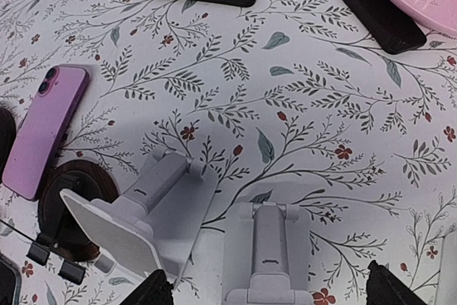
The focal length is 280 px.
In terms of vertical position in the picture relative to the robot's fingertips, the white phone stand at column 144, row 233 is further up.
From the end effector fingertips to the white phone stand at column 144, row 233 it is 2.6 inches.
